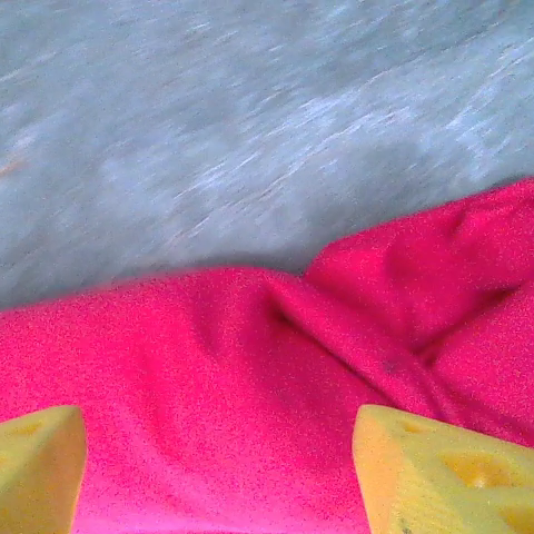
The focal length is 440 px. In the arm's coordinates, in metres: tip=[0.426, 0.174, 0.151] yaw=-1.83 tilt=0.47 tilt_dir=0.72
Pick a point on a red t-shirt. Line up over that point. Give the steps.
Red t-shirt: pixel (219, 383)
Going straight down, the gripper lands at: (311, 303)
Gap right in the picture ≈ -0.030 m
Gap up in the picture ≈ -0.029 m
Picture right, in the arm's axes = (cos(yaw), sin(yaw)) = (cos(-1.83), sin(-1.83)) = (-0.256, -0.967)
Picture up, in the arm's axes = (-sin(yaw), cos(yaw)) = (0.967, -0.256)
Move = gap right × picture right + gap up × picture up = -0.030 × (-0.256, -0.967) + (-0.029) × (0.967, -0.256) = (-0.020, 0.036) m
New position = tip + move = (0.426, 0.174) + (-0.020, 0.036) = (0.406, 0.210) m
Length of the move = √((-0.020)² + 0.036²) = 0.041 m
Lined up before the move (within 0.02 m)? 0.041 ≥ 0.02, so no
